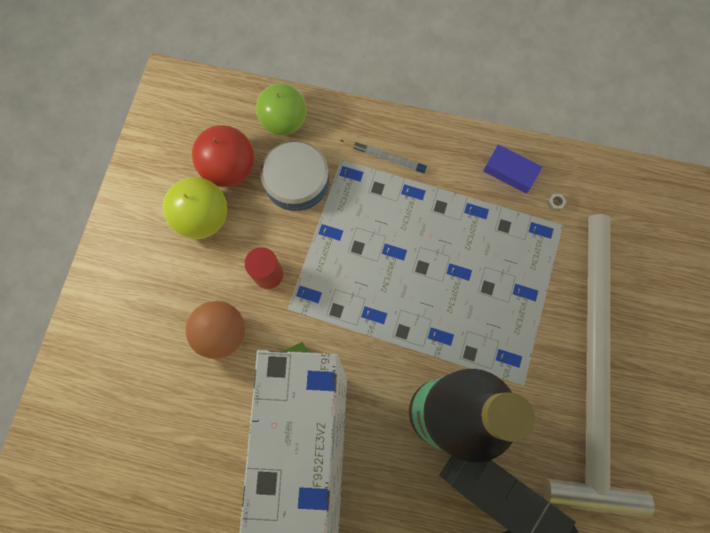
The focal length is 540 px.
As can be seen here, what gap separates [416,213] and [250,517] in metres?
0.45

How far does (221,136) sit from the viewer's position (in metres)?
0.65

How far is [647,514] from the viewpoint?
23.08 inches

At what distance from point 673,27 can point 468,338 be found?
55.11 inches

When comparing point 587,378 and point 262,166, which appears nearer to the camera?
point 587,378

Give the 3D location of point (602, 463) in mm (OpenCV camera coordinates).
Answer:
(271, 215, 597)

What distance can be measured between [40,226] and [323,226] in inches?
41.52

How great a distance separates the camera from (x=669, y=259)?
2.232 feet

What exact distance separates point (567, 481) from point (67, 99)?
153.3 centimetres

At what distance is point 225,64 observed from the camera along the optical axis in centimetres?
152.5

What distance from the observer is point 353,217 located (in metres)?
0.70

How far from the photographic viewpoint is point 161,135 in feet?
2.39

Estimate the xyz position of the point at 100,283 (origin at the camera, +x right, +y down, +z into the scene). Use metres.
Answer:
(-0.316, 0.022, 0.677)

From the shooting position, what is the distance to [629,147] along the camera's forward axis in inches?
57.24

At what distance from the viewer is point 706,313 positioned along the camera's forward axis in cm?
66.3

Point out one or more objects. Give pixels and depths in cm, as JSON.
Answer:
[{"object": "bottle", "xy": [470, 415], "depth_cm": 39.4}, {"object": "can", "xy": [295, 176], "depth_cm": 67.4}, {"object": "pencil", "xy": [386, 155], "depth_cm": 70.7}, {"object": "cylinder", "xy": [264, 267], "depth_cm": 62.2}]

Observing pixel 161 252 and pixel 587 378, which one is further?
pixel 161 252
